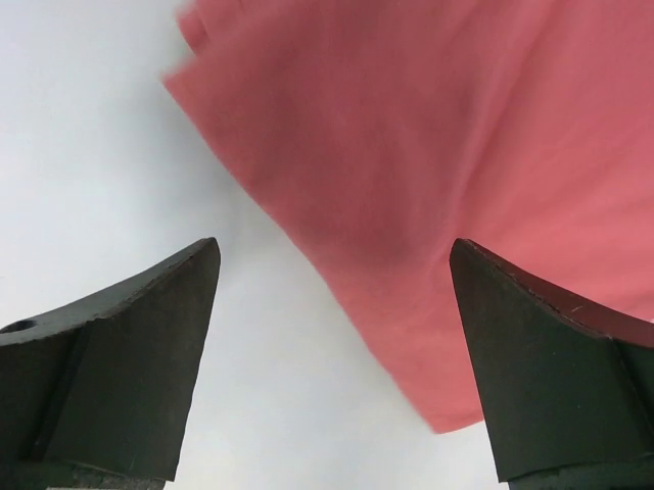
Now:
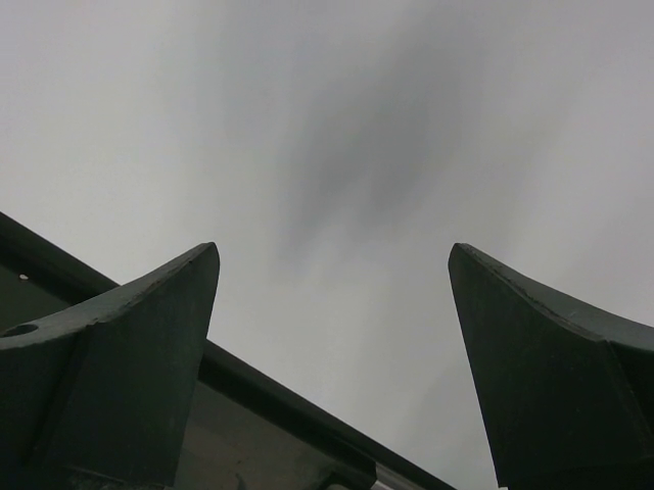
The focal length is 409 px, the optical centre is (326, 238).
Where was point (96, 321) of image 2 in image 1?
on the gripper
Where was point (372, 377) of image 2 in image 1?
out of view
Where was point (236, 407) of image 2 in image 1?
out of view
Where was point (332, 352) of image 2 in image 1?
out of view
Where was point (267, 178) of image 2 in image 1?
out of view
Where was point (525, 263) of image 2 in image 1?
out of view
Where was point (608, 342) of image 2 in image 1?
on the gripper
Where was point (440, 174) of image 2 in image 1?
out of view
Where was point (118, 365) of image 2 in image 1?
on the gripper
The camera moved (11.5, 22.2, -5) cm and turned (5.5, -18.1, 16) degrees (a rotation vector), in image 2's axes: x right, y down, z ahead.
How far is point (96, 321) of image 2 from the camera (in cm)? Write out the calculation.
Same point in image 1: it moves with the camera, so can't triangulate
Estimated depth ≈ 7.7 cm
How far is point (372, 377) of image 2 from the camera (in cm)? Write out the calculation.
Same point in image 1: out of view, so can't triangulate
Estimated depth ≈ 28.9 cm
